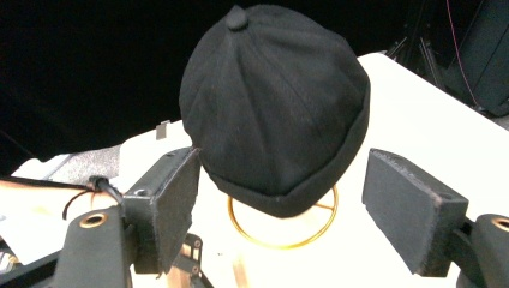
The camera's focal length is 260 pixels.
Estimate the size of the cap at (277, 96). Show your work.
True size ≈ 15.4 cm
Edge pixels: (225, 191), (318, 24)
Size in the image = √((318 - 225)² + (191 - 24)²) = 191 px
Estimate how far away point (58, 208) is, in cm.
28.5
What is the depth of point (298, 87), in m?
0.175
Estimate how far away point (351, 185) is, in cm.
37.8
